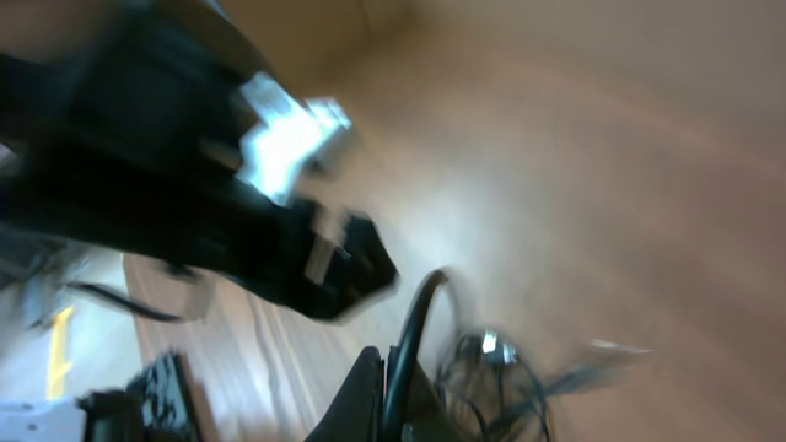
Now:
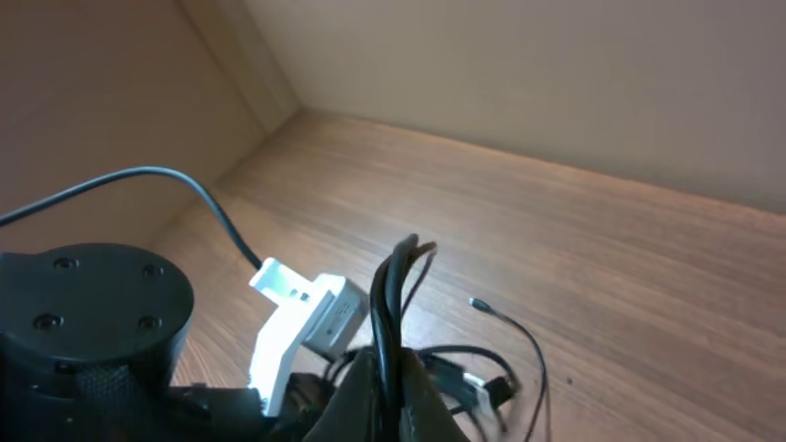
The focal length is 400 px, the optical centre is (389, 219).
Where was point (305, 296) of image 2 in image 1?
moved
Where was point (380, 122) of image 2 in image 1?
[496, 41]
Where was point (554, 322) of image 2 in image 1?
[651, 282]
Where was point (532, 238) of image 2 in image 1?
[645, 196]
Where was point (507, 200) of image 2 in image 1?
[625, 152]
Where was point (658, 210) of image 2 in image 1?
out of view
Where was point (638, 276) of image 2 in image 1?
[755, 258]
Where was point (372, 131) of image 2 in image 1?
[486, 51]
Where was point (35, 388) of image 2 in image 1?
moved
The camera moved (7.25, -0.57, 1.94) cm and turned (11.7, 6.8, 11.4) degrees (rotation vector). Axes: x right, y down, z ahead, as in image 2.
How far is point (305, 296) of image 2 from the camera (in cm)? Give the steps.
Same point in image 1: it moved, so can't triangulate
Depth ≈ 21.8 cm
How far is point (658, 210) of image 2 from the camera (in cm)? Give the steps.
Same point in image 1: out of view, so can't triangulate
Depth ≈ 46.0 cm
